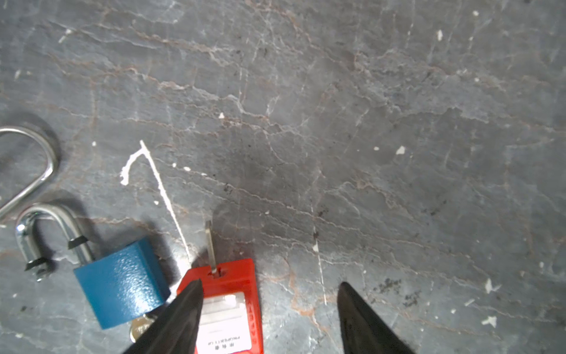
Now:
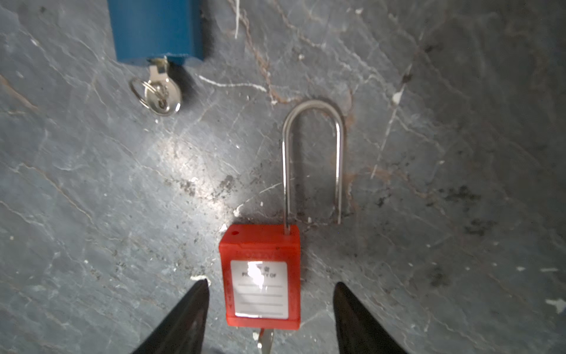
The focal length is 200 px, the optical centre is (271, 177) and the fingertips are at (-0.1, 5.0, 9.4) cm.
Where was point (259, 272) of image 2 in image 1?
out of view
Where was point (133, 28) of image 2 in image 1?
[111, 307]
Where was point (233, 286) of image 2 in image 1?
out of view
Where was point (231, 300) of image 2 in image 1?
out of view
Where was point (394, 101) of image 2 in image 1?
[315, 251]
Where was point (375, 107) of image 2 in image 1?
[304, 260]
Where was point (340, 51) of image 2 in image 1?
[265, 238]
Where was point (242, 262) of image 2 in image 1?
out of view
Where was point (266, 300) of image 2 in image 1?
out of view
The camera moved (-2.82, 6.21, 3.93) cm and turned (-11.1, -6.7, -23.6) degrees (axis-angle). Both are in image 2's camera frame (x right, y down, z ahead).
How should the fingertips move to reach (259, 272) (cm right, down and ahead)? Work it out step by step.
Match in image 1: out of view, so can't triangulate
Estimated depth ≈ 9.5 cm
Right of the camera ≈ -0.5 cm
Down from the camera ≈ 4.3 cm
From the fingertips = (right, down, depth) − fingertips = (-0.5, 4.3, 9.5) − (-0.1, 5.0, 9.4) = (-0.4, -0.7, 0.1) cm
Is that point where the fingertips would close? yes
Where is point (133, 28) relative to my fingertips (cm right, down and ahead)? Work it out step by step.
Match in image 1: (111, 307)
Lens distortion: small, but non-square pixels can throw off triangulation
Estimated depth ≈ 8.0 cm
Right of the camera ≈ -5.5 cm
Down from the camera ≈ -5.6 cm
From the fingertips = (right, down, depth) − fingertips = (-5.5, -5.6, 8.0) − (-0.1, 5.0, 9.4) = (-5.4, -10.6, -1.4) cm
Is that point where the fingertips would close? no
